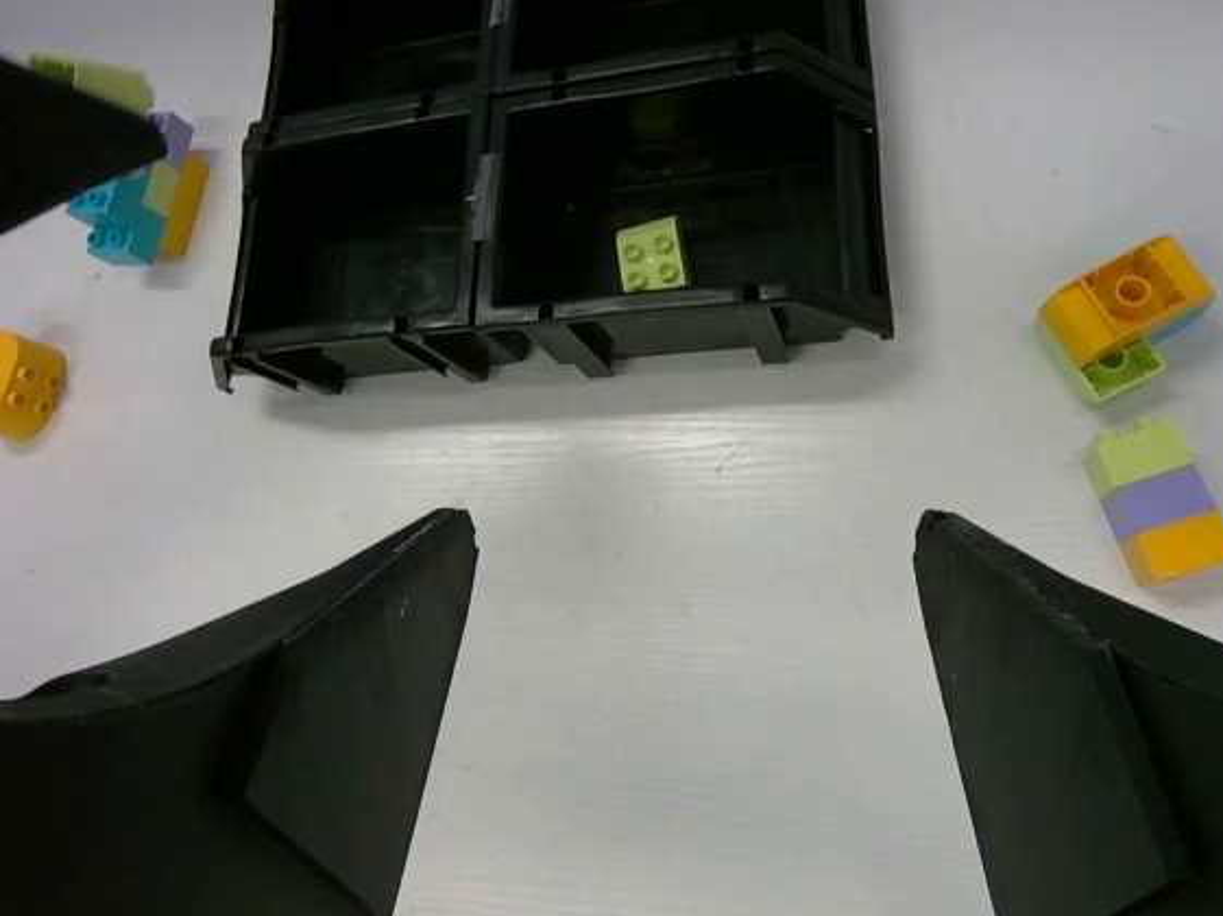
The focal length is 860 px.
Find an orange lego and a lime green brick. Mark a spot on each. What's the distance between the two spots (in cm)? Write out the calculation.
Orange lego: pixel (1130, 297), depth ≈ 36.3 cm
Lime green brick: pixel (1145, 450), depth ≈ 34.1 cm
Difference across the image ≈ 6.4 cm
Depth difference = 36.3 - 34.1 = 2.2 cm
Distance = √(difference across the image² + depth difference²) = √(6.4² + 2.2²) = 6.8 cm
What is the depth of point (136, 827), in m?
0.06
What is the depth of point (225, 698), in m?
0.07
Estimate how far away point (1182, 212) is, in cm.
39.4
